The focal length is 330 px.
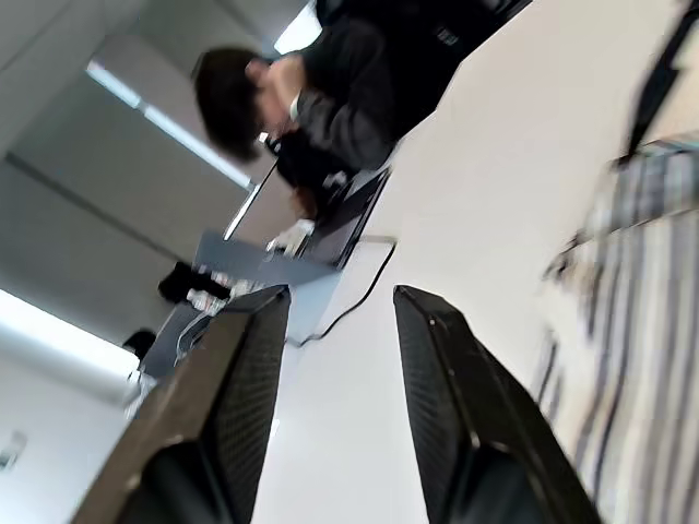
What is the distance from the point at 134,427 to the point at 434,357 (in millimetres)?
53

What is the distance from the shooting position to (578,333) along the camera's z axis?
0.210 metres

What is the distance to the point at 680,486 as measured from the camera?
0.137 metres

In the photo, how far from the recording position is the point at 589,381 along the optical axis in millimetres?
190

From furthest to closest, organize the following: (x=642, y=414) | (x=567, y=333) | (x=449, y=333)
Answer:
(x=567, y=333) > (x=642, y=414) > (x=449, y=333)

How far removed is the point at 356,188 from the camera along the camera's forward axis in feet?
3.000

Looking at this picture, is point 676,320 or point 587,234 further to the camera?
point 587,234

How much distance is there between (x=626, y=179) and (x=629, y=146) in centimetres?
3.5

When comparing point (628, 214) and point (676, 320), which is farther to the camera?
point (628, 214)

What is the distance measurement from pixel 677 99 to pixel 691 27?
0.091 meters

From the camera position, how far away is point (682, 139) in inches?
8.73

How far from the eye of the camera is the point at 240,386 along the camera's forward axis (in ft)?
0.202

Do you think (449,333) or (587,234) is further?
(587,234)

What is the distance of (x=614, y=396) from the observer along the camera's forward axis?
176mm

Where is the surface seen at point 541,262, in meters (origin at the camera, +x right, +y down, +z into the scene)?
(0.151, -0.014, 0.264)

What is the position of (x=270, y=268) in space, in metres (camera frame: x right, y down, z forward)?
(-0.160, -0.024, 0.647)

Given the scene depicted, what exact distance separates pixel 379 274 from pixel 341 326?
0.100 metres

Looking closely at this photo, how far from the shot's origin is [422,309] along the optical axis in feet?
0.252

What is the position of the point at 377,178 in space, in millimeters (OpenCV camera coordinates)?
(62, -251, 814)

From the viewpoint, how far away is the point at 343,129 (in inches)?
31.43

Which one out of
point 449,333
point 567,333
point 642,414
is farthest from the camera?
point 567,333
